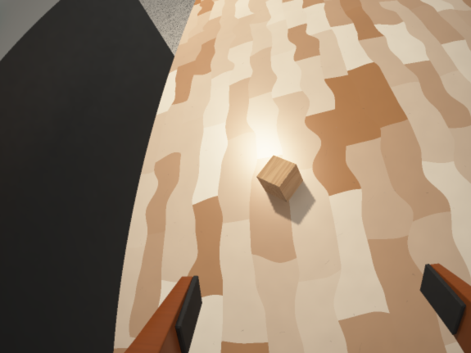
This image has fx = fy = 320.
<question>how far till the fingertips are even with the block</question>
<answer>Around 19 centimeters.</answer>
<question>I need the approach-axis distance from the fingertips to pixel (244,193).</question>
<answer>Around 22 centimeters.</answer>
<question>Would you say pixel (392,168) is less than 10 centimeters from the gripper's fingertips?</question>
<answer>No.</answer>
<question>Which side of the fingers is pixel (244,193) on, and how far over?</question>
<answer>Left: 4 centimeters.</answer>
